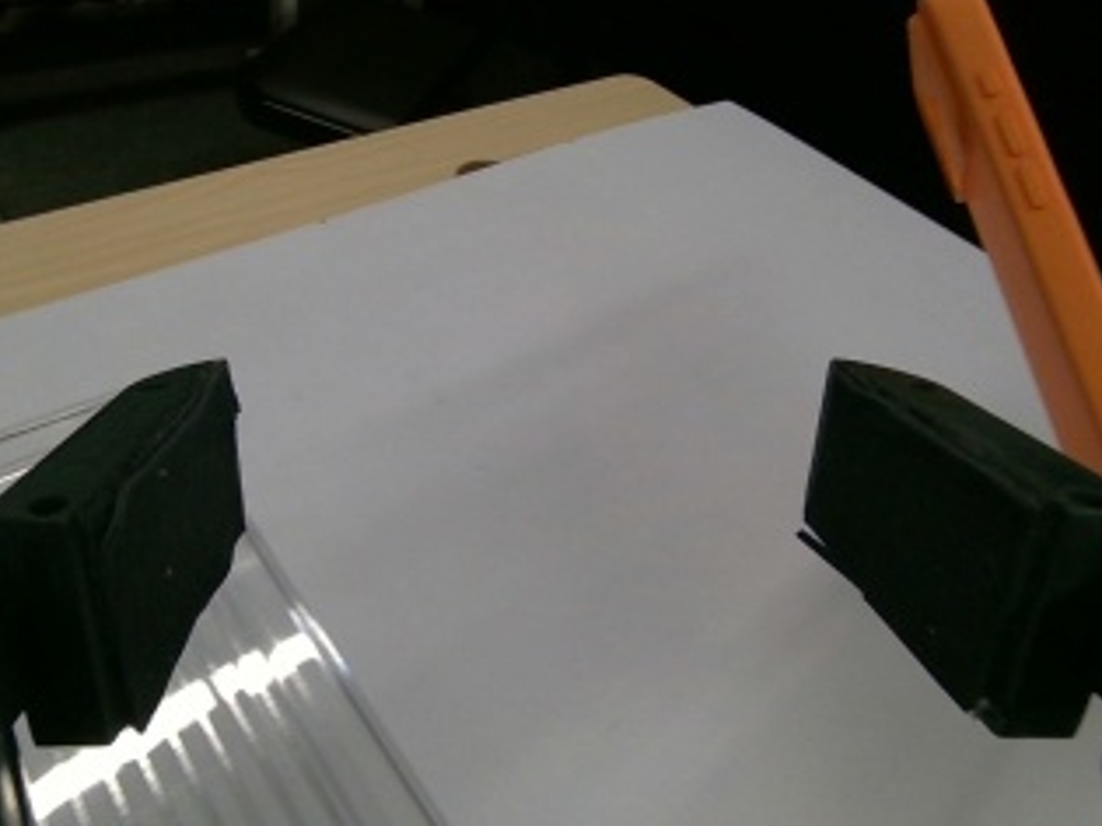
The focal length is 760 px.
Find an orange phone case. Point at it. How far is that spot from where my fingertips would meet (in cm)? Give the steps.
Where the fingertips would meet: at (548, 450), depth ~ 11.2 cm
Orange phone case: at (981, 124), depth ~ 18.6 cm
Forward = object depth - fingertip depth = 18.6 - 11.2 = 7.4 cm
Right of the fingertips ~ 11.5 cm
Down from the fingertips ~ -7.6 cm
Distance = sqrt(forward**2 + right**2 + down**2) = sqrt(7.4**2 + 11.5**2 + (-7.6)**2) = 15.6 cm
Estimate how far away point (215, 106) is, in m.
1.694
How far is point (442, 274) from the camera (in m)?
0.416
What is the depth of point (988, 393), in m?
0.428
